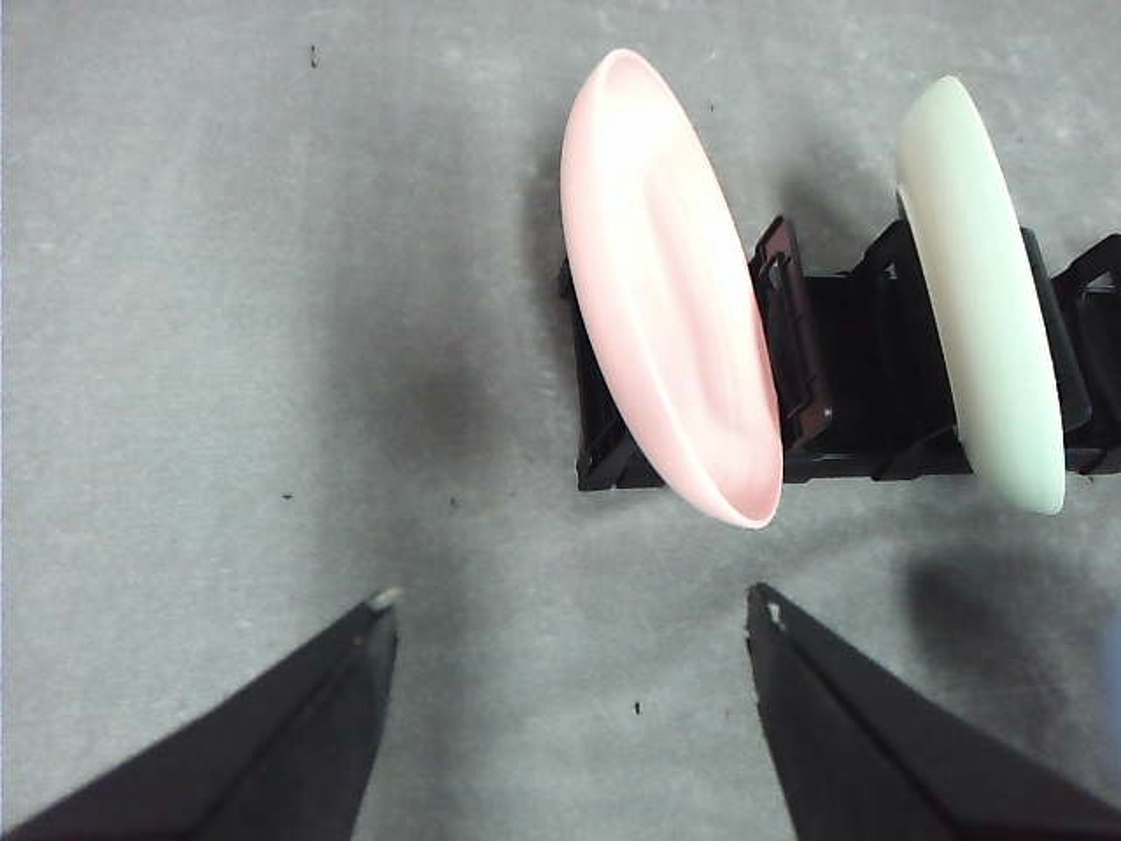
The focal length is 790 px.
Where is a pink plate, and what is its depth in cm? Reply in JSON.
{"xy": [655, 253], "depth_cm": 35.5}
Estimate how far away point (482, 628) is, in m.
0.356
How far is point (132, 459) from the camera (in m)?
0.350
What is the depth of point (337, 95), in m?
0.442
